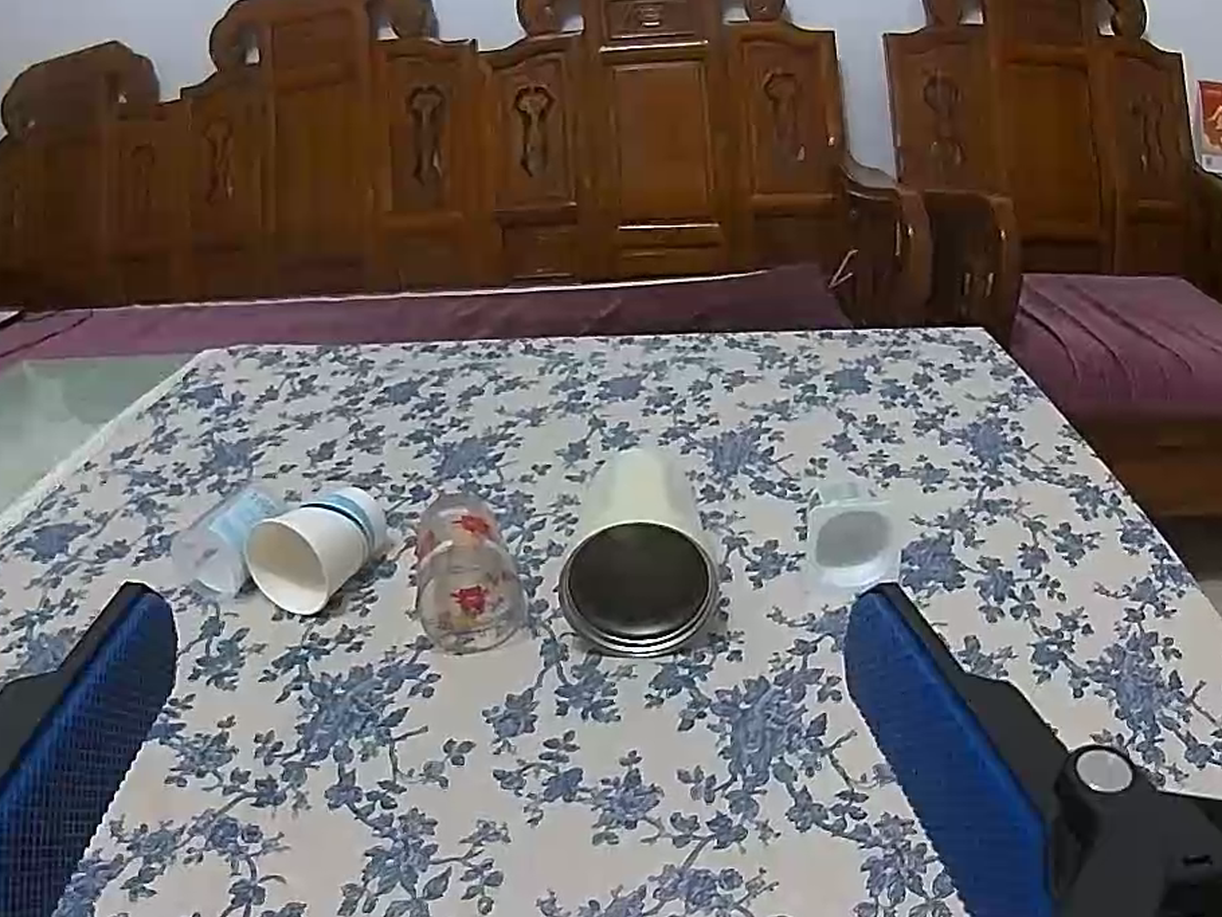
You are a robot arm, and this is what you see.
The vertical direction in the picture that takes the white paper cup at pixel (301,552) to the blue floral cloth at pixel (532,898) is down.
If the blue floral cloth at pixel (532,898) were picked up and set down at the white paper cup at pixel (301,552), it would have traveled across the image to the left.
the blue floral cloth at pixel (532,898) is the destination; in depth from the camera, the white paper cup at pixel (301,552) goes closer
